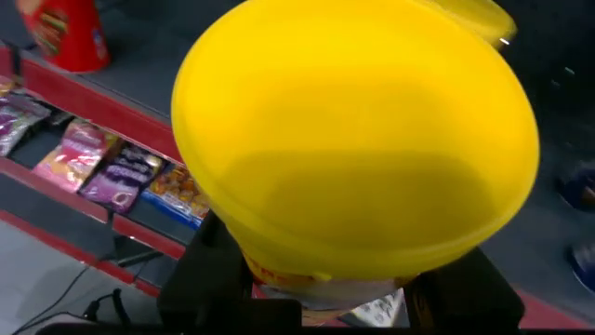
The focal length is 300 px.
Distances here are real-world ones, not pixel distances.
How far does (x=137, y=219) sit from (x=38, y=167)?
258 mm

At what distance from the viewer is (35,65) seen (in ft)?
1.150

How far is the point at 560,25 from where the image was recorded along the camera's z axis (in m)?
0.404

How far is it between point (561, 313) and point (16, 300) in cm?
130.5

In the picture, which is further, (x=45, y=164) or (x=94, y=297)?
(x=94, y=297)

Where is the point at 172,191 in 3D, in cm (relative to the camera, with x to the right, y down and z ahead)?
(-28.6, 5.2, 70.1)

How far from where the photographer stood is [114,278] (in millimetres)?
980

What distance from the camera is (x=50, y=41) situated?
32.6 centimetres

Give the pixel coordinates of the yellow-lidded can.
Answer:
(353,140)

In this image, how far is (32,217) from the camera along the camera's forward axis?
0.988m

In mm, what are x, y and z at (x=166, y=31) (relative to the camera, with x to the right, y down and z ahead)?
(-183, -193, 425)

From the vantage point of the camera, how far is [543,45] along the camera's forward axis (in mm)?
425

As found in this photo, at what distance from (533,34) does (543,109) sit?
5.35 inches

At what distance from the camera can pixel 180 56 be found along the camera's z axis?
0.404 meters

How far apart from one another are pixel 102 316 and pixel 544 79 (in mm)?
1253

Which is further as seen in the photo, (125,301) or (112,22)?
(125,301)

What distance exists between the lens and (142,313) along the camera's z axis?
96.3cm

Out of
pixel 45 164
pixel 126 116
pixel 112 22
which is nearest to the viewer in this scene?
pixel 126 116
